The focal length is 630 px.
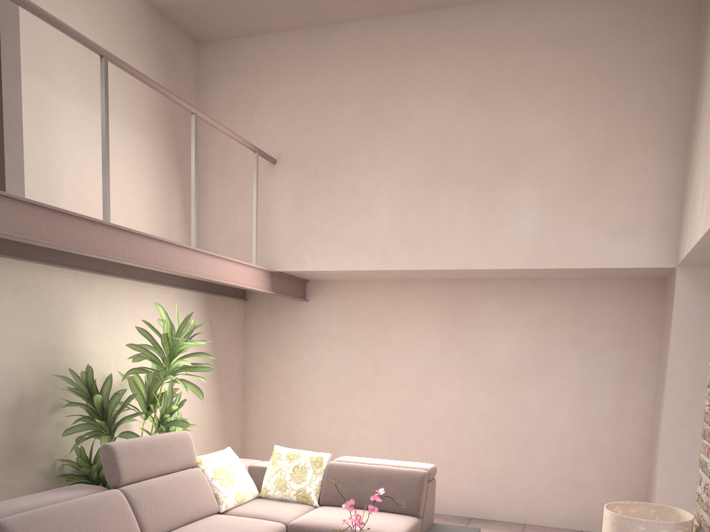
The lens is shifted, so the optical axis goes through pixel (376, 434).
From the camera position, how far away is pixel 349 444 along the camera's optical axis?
6.36 meters

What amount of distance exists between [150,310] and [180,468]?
67.1 inches

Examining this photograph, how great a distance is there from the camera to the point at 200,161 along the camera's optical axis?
19.1 ft

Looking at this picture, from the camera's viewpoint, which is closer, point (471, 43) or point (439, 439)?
point (471, 43)

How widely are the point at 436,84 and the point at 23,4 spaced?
3038 mm

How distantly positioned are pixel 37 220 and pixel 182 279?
2286mm

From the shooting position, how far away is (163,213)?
5.41m

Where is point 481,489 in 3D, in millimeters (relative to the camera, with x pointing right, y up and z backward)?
(1000, -529, -5972)

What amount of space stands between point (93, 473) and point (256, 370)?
252cm

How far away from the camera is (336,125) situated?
5.36 m

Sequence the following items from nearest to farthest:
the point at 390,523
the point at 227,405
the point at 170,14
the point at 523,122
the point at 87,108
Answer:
the point at 390,523 < the point at 87,108 < the point at 523,122 < the point at 170,14 < the point at 227,405

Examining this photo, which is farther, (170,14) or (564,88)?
(170,14)

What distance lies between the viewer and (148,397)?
4825 millimetres

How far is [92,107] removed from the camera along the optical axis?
4.59 m

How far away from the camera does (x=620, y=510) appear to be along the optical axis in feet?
10.2

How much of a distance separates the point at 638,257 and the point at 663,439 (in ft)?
4.52

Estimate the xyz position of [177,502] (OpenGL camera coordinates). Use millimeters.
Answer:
(-1257, -435, -3967)

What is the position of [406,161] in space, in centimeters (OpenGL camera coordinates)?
(25, 226, -519)

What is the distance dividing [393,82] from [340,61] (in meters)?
0.52

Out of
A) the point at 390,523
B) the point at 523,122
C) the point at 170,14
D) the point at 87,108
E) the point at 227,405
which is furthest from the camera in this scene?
the point at 227,405

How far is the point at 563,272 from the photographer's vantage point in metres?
5.11

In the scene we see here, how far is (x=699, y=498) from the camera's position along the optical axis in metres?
2.89
